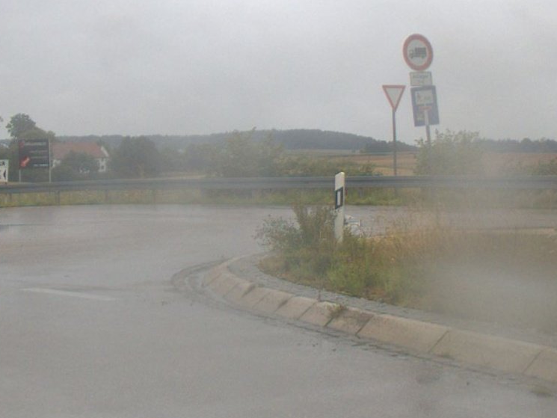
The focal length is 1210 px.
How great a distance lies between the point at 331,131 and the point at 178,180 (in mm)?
18718

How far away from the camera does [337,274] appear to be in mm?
12333

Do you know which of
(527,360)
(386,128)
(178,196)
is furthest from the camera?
(178,196)

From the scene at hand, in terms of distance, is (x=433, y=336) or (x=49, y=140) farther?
(x=49, y=140)

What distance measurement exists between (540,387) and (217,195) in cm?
3349

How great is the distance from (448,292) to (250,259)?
5571mm

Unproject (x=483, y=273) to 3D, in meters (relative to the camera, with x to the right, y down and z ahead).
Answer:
(1.89, 0.56, 11.34)

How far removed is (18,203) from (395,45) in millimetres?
24376

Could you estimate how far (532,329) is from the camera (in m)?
9.14

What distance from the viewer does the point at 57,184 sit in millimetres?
41017

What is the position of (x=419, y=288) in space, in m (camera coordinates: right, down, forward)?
(1.26, 0.67, 10.95)

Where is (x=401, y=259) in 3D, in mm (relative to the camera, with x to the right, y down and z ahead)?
(1392, 547, 13939)

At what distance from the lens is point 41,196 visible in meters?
41.6

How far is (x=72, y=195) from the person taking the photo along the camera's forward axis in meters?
40.9

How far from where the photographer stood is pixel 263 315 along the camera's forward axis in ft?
36.8

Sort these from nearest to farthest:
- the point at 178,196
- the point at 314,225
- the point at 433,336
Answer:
the point at 433,336 → the point at 314,225 → the point at 178,196

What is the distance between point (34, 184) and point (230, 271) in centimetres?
2861

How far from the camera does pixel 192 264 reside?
1595cm

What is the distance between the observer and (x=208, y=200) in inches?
1475

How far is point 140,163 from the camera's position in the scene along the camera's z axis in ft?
141

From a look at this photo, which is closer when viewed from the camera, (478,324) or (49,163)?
(478,324)

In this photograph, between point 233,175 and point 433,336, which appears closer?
point 433,336

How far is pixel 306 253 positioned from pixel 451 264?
6.30 ft
